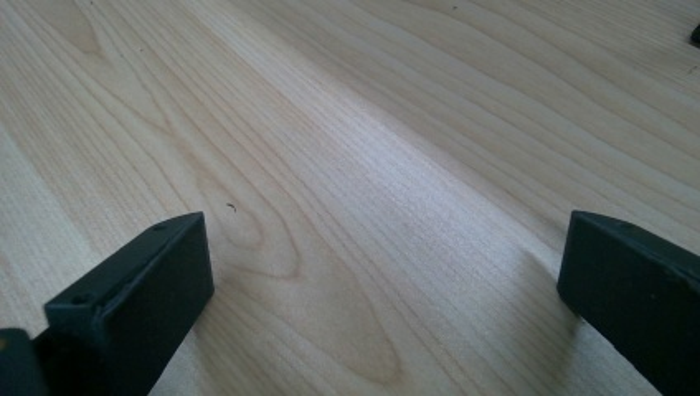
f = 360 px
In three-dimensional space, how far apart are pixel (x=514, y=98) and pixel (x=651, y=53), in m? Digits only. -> 0.062
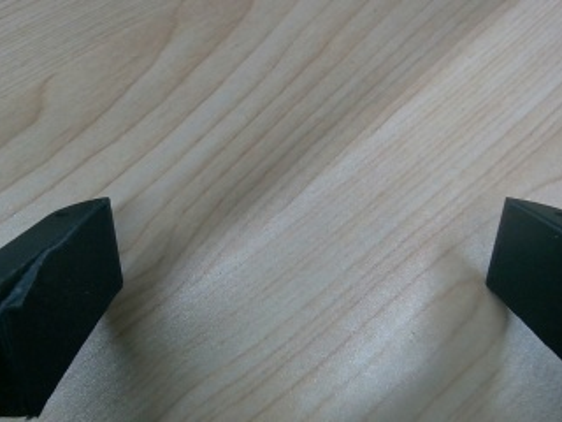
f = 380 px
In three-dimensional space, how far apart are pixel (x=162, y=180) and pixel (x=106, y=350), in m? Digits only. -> 0.050
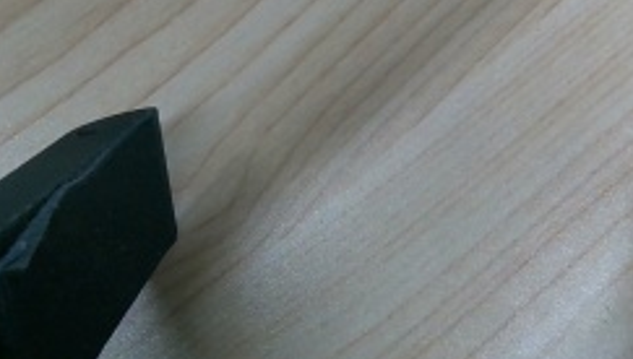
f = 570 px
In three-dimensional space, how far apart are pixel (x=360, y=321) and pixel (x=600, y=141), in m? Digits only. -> 0.057
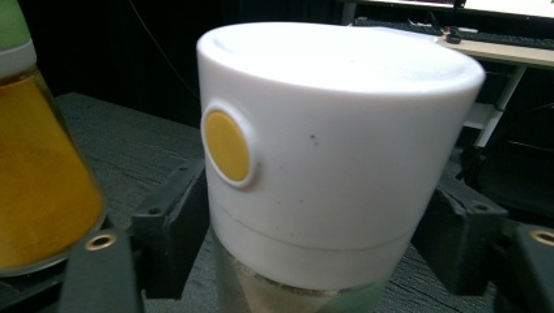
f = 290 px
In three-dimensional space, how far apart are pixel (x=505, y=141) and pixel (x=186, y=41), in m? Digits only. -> 1.439
